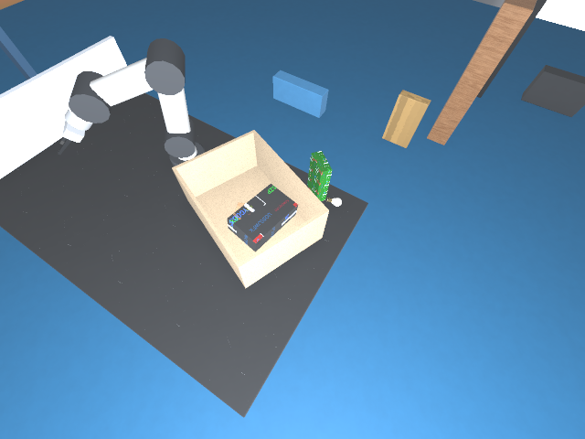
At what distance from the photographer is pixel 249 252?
0.927 meters

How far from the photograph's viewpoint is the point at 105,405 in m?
1.384

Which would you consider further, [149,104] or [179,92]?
[149,104]

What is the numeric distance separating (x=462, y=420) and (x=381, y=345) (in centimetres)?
48.0

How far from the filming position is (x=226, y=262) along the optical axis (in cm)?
91.1

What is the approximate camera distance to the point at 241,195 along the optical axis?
3.418 feet

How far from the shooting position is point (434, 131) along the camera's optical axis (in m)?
2.310

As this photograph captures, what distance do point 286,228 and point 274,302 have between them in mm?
253

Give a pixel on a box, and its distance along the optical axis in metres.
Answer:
[319,175], 0.918 metres

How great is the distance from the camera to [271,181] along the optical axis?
107.7 cm

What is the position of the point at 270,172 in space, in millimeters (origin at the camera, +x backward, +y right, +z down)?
(-1035, -81, -170)

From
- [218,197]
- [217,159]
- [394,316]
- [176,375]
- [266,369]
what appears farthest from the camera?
[394,316]

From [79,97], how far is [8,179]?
1.763 ft

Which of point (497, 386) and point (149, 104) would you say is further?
point (497, 386)

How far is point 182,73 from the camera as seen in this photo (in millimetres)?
783

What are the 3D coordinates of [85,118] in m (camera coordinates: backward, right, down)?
(-0.865, -0.625, -0.305)

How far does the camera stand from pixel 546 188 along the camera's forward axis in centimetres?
215.9

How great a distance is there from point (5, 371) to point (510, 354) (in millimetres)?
2637
